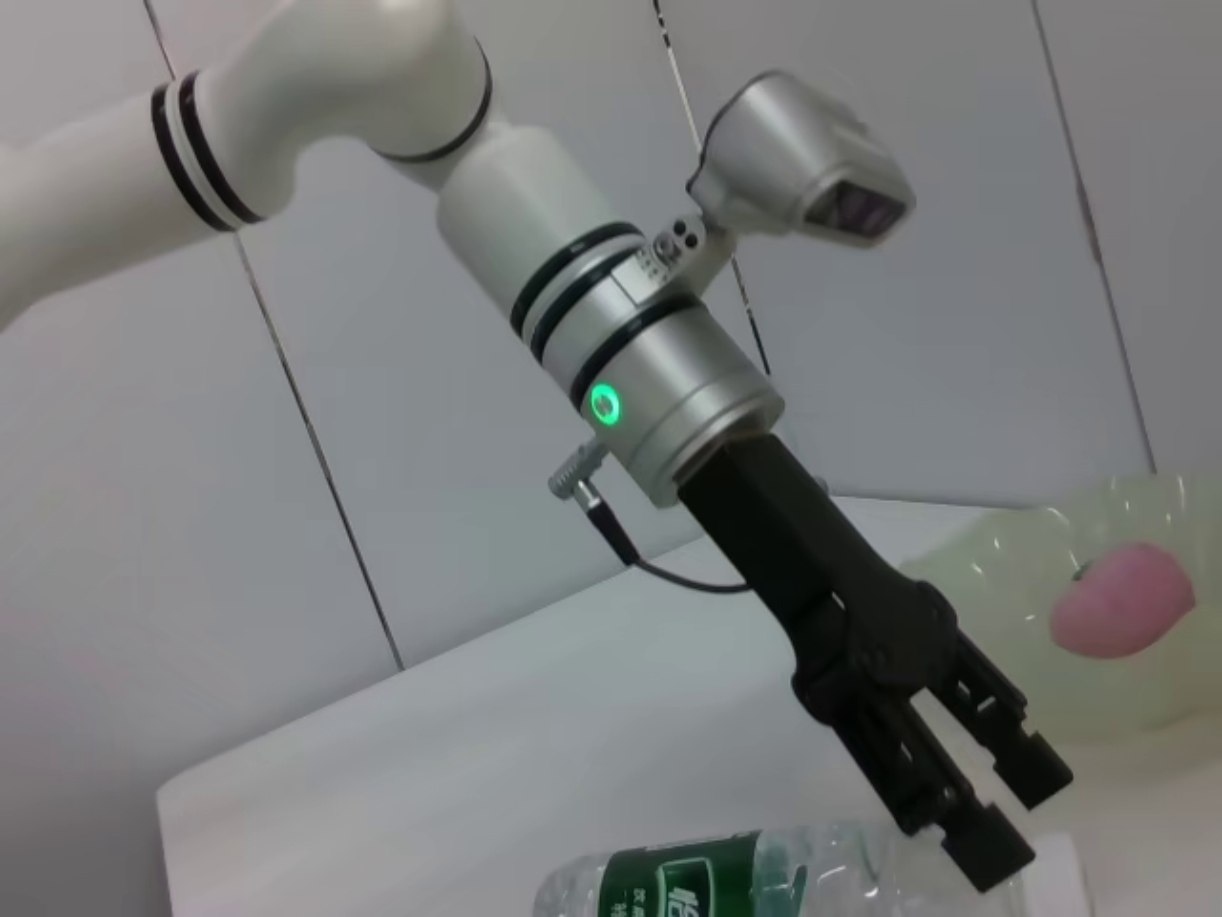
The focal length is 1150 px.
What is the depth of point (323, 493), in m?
0.93
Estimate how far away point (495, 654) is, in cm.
89.0
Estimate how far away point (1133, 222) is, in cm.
65.9
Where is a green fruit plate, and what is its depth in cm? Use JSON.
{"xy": [993, 566], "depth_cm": 63.2}
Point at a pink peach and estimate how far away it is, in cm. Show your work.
Pixel: (1129, 597)
Edge pixels: (1064, 647), (1177, 562)
Apparent size = √((1177 − 1064)² + (647 − 562)²) = 141 px
Real size ≈ 6.3 cm
Depth = focal length × real size ÷ apparent size = 1150 × 6.3 ÷ 141 = 51.4 cm
